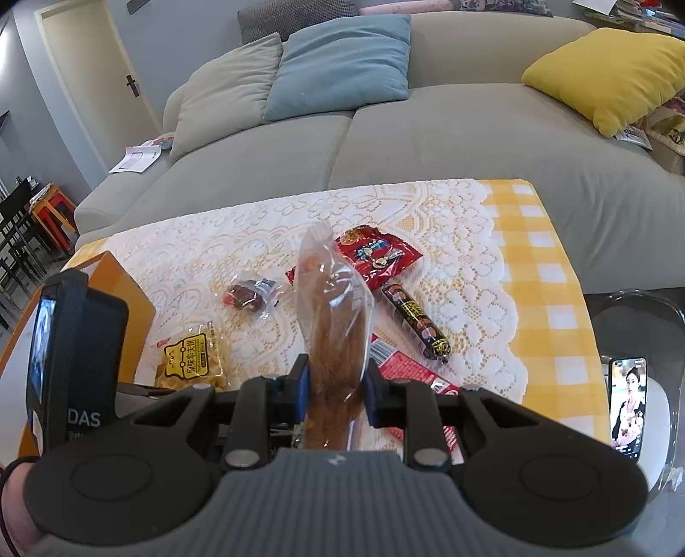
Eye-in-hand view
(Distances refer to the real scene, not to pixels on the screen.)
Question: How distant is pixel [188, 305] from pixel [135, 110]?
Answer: 2.880 metres

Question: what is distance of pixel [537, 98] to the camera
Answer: 0.560 metres

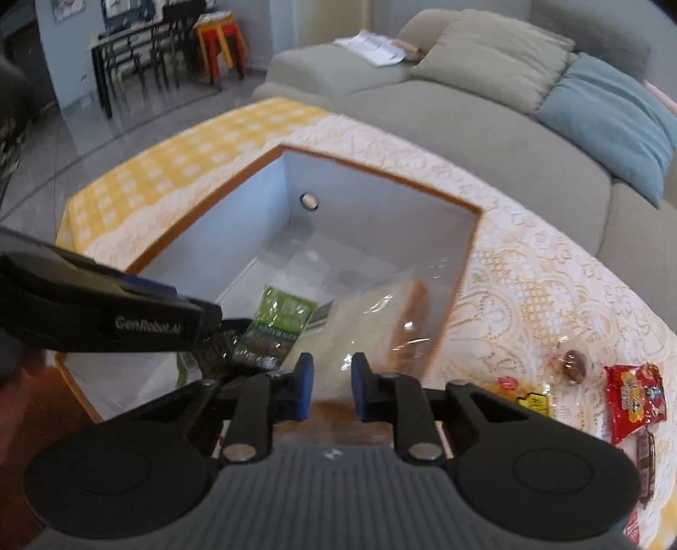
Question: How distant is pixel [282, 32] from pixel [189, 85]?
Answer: 0.997 metres

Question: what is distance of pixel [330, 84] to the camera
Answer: 0.719 metres

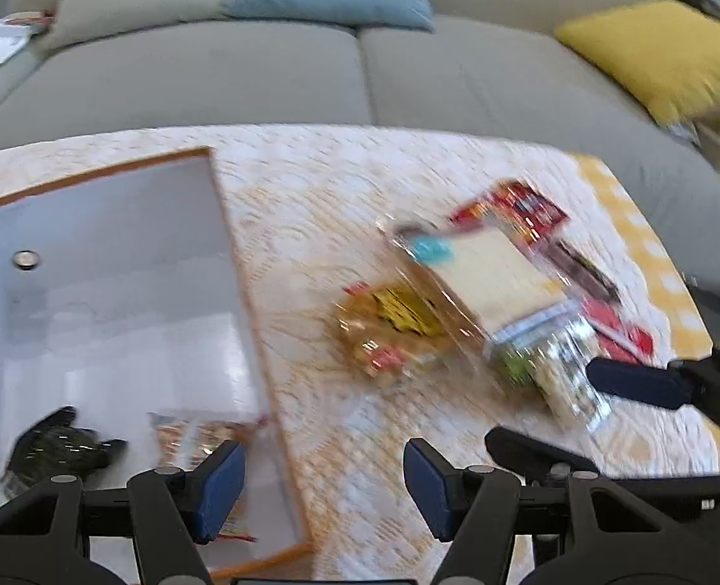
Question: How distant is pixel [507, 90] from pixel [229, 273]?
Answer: 0.575 metres

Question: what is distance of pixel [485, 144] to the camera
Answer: 0.587 metres

